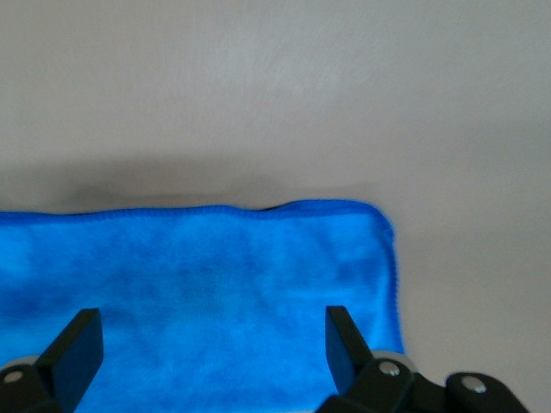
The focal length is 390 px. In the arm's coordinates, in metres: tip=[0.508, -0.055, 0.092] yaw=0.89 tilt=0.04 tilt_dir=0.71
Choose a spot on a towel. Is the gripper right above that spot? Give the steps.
Towel: pixel (213, 295)
Going straight down, the gripper lands at: (216, 253)
Error right in the picture ~ -0.002 m
Error up in the picture ~ -0.028 m
Picture right, in the arm's axes = (cos(yaw), sin(yaw)) = (cos(0.89), sin(0.89)) = (0.629, 0.777)
Picture up, in the arm's axes = (-sin(yaw), cos(yaw)) = (-0.777, 0.629)
Move = error right * picture right + error up * picture up = -0.002 * (0.629, 0.777) + (-0.028) * (-0.777, 0.629) = (0.020, -0.019) m
New position = tip + move = (0.508, -0.055) + (0.020, -0.019) = (0.528, -0.074) m
Distance to move = sqrt(0.020**2 + (-0.019)**2) = 0.028 m
Lined up (within 0.02 m)? 0.028 >= 0.02, so no
